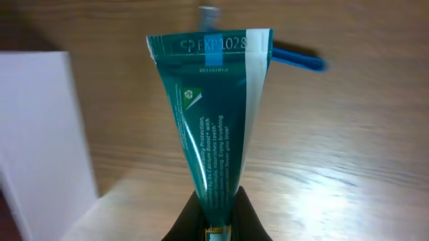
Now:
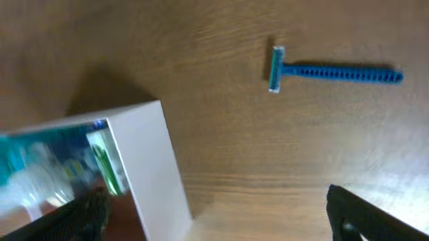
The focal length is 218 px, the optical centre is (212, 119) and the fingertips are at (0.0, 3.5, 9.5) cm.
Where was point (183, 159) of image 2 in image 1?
[94, 128]
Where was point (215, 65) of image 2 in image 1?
[138, 16]
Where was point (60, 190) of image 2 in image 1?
out of view
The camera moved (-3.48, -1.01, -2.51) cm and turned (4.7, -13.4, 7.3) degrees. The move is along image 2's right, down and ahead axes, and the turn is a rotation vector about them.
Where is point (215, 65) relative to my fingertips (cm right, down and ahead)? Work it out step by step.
In image 1: (138, 16)
Lens distortion: small
With the camera's turn undone = (138, 16) rotated by (-4.7, 13.4, -7.3) degrees = (183, 48)
Disparity in x = 183 - 215 = -32 px
Pixels from centre = 183 - 212 = -29 px
Depth = (focal length * move right - pixels from centre * move ahead) / disparity = (218 * (-3.48) - (-29) * (-2.51)) / (-32) = (-758.64 - 72.79) / (-32) = -831.43 / (-32) = 26.0 cm
Right of the camera = (x - centre x) * depth / focal length = (215 - 212) * 26.0 / 218 = 0.4 cm
Down from the camera = (y - centre y) * depth / focal length = (65 - 119) * 26.0 / 218 = -6.4 cm
From the fingertips = (right, down, depth) - fingertips = (0.4, -6.4, 26.0) - (0.0, 3.5, 9.5) = (0.4, -9.9, 16.5) cm
Would the fingertips close on that exact spot? no
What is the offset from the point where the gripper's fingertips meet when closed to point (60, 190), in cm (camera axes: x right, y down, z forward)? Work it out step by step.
In image 1: out of view, so can't triangulate
Estimated depth: about 24.1 cm
Right of the camera: about -17.0 cm
Down from the camera: about 7.9 cm
From the fingertips = (right, down, depth) - fingertips = (-17.0, 7.9, 24.1) - (0.0, 3.5, 9.5) = (-17.0, 4.4, 14.6) cm
Would the fingertips close on that exact spot? no
